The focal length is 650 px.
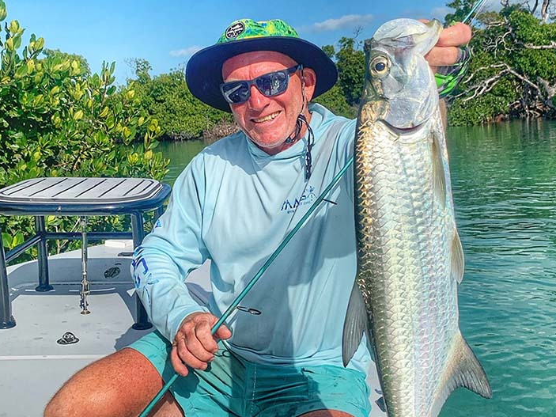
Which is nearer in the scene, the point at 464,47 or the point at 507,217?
the point at 464,47

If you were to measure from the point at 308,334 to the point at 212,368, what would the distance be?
0.46 meters

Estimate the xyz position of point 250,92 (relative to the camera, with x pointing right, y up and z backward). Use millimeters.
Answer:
(-120, 501, -2819)

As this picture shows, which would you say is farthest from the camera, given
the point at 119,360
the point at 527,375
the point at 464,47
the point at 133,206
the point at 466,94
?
the point at 466,94

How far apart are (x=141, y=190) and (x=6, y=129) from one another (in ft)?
11.1

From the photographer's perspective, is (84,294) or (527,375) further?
(527,375)

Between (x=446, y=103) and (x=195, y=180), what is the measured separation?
3.87ft

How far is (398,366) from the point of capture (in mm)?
1925

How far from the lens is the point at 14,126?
6834 mm

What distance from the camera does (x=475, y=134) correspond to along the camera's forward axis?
1428 inches

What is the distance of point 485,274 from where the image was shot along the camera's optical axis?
25.5 feet

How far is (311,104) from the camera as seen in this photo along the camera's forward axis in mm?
3115

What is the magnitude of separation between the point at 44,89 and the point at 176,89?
5755cm

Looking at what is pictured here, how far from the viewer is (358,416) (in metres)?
2.38

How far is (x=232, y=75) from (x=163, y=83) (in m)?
63.1

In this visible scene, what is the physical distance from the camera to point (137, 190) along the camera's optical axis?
4.02 m

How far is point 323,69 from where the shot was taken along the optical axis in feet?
10.1

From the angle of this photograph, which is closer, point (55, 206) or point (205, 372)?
point (205, 372)

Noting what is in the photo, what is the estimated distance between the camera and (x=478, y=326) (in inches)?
245

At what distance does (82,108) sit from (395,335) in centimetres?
588

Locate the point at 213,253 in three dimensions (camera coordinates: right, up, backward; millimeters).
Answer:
(-288, -200, -2888)

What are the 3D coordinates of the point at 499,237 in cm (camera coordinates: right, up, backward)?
(325, -43, -953)

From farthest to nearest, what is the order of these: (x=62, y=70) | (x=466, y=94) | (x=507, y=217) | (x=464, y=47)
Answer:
(x=466, y=94) > (x=507, y=217) > (x=62, y=70) > (x=464, y=47)
